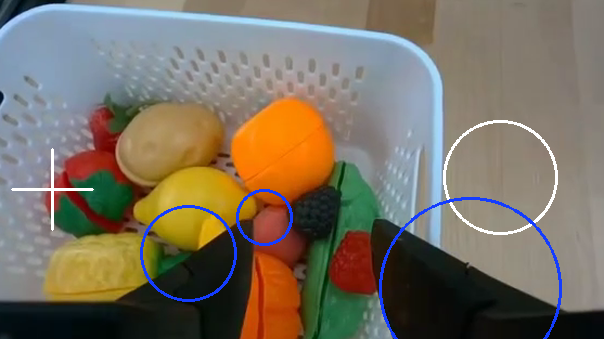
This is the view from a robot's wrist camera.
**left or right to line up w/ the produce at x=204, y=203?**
left

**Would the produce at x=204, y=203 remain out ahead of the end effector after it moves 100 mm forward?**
no

